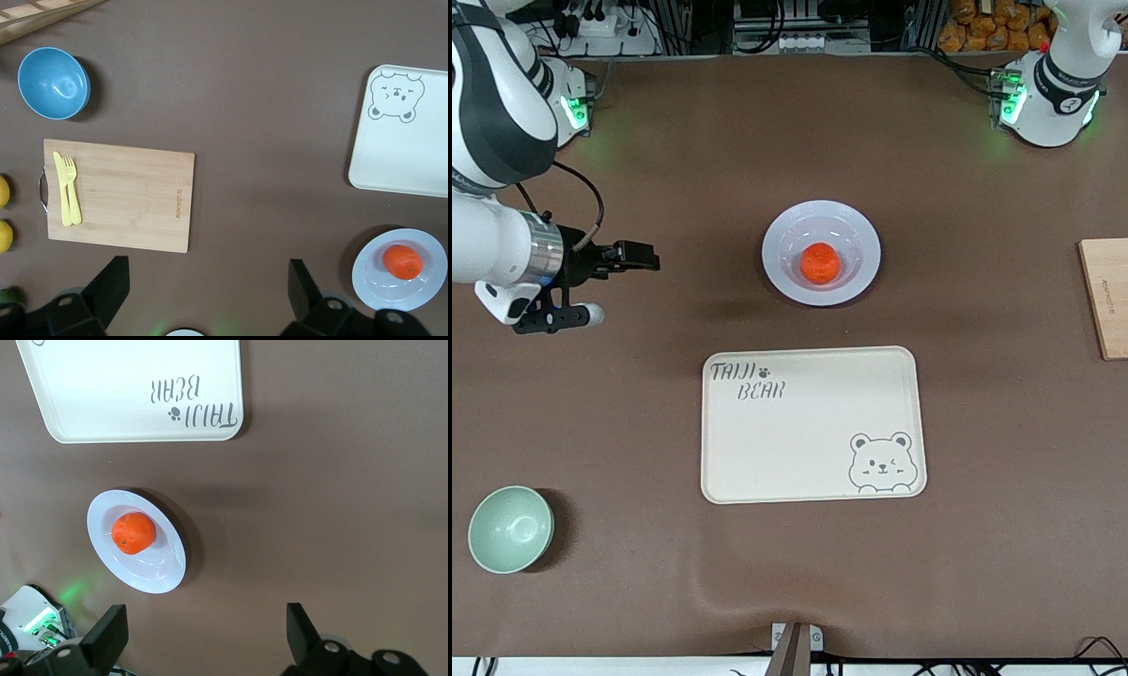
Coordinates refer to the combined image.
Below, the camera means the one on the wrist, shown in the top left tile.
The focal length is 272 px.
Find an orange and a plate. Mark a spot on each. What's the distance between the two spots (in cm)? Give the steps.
Orange: pixel (401, 260), depth ≈ 59.9 cm
Plate: pixel (367, 279), depth ≈ 65.8 cm
Offset across the image ≈ 8.1 cm
Depth offset = 65.8 - 59.9 = 5.9 cm
Total distance = √(offset across the image² + depth offset²) = √(8.1² + 5.9²) = 10.0 cm
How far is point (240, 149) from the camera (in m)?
0.601
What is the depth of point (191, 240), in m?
0.646
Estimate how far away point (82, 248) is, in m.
0.651
